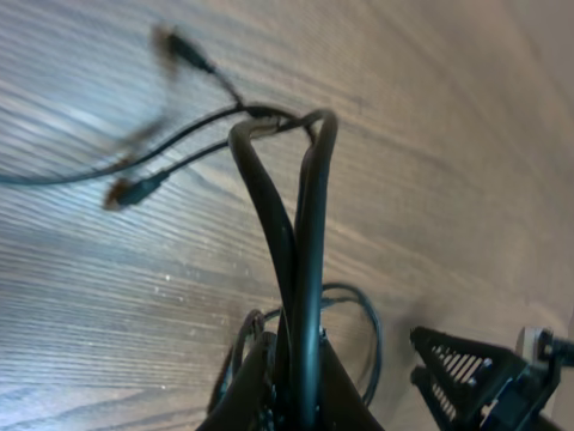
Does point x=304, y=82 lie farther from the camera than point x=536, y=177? No
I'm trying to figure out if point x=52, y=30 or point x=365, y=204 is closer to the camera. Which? Point x=52, y=30
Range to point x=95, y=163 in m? 0.243 m
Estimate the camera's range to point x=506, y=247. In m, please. 0.590 m
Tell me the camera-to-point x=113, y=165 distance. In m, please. 0.250 m
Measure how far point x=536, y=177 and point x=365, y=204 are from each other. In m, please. 0.423 m
